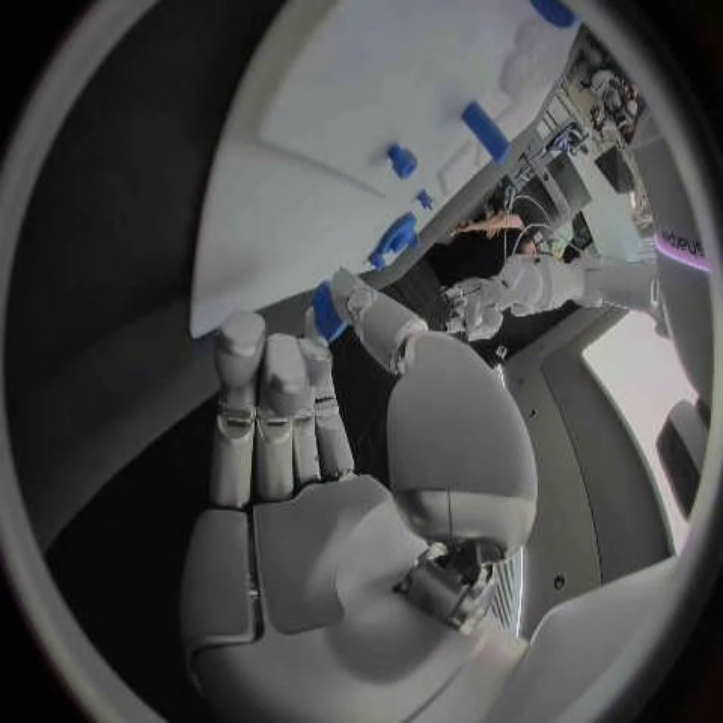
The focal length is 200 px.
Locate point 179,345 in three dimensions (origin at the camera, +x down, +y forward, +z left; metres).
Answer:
(-0.009, 0.113, 0.126)

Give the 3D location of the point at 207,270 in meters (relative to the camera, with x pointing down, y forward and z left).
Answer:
(-0.036, 0.082, 0.075)

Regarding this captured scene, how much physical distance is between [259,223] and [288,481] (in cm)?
10.0

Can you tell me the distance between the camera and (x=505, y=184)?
0.93 meters

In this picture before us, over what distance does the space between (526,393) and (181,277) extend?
10.349 feet

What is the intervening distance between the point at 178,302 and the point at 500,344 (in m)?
3.46

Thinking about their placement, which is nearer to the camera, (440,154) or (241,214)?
(241,214)

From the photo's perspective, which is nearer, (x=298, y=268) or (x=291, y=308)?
(x=298, y=268)

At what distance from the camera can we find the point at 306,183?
86 mm

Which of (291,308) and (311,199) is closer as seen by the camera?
(311,199)

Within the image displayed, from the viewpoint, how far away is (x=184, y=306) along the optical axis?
0.09m

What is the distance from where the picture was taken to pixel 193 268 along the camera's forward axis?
0.08 metres

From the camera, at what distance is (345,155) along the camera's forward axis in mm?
72

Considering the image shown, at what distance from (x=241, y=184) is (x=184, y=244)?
0.112ft

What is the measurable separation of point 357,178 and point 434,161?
0.12m

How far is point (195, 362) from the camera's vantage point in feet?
0.48

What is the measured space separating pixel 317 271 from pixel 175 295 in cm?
13.2

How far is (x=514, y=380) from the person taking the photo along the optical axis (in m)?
2.45

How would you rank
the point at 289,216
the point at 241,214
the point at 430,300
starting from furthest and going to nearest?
the point at 430,300 → the point at 289,216 → the point at 241,214

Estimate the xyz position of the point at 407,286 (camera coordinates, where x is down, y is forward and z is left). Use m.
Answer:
(-0.485, 1.600, -0.423)

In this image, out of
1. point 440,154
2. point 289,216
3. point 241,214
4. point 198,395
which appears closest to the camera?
point 241,214

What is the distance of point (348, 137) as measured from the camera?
64 mm

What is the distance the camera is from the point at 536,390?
1977mm
